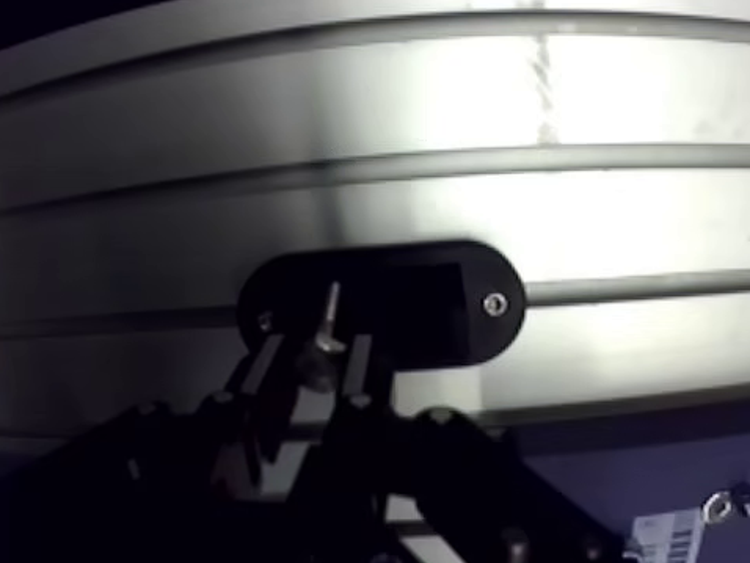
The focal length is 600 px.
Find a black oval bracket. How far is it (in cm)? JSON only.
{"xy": [430, 297], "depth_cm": 20.9}
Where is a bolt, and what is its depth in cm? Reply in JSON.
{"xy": [496, 305], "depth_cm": 21.0}
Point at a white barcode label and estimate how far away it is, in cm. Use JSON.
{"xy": [669, 533], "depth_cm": 24.1}
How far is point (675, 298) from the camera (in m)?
0.222
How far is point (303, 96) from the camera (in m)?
0.202
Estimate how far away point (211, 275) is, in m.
0.218
